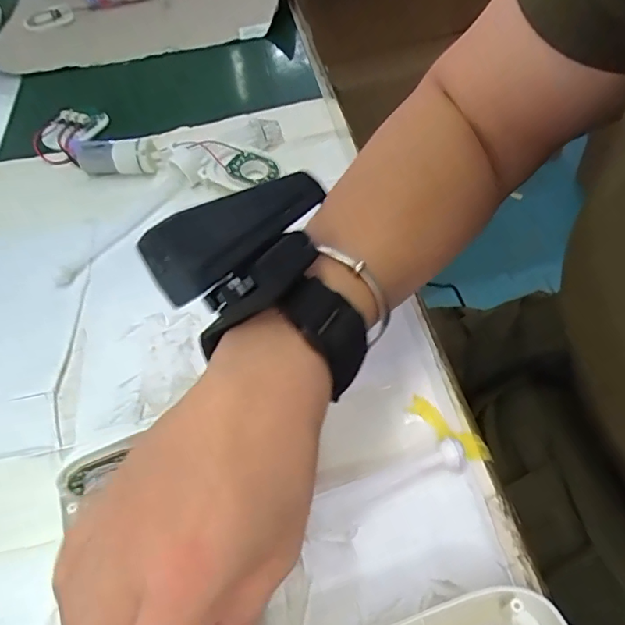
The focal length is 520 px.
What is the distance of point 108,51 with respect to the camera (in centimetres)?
68.9

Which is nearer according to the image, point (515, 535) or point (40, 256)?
point (515, 535)

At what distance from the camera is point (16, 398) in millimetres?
314

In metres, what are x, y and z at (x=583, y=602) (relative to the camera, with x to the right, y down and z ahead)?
(0.152, 0.163, 0.291)

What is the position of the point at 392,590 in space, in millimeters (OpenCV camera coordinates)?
(36, 124, 235)

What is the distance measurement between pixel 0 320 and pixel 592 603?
40.2 centimetres

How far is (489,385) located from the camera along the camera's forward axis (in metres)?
0.37

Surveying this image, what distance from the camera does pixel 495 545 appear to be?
0.788 ft

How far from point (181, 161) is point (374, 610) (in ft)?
1.07

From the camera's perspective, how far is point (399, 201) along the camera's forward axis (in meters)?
0.25

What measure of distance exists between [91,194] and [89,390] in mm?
190

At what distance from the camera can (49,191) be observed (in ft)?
1.43

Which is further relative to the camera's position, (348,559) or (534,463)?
(534,463)

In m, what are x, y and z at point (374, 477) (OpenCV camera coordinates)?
(0.032, 0.083, 0.264)

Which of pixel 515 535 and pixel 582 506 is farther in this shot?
pixel 582 506

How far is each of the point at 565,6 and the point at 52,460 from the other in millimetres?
328

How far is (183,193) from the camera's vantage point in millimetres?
412

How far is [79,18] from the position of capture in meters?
0.61

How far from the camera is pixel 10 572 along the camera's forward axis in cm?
25.5

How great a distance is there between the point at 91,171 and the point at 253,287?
1.035 feet

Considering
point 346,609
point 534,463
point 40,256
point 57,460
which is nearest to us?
point 346,609

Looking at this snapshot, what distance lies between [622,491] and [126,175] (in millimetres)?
411

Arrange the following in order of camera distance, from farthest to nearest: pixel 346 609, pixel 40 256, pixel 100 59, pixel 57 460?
pixel 100 59, pixel 40 256, pixel 57 460, pixel 346 609
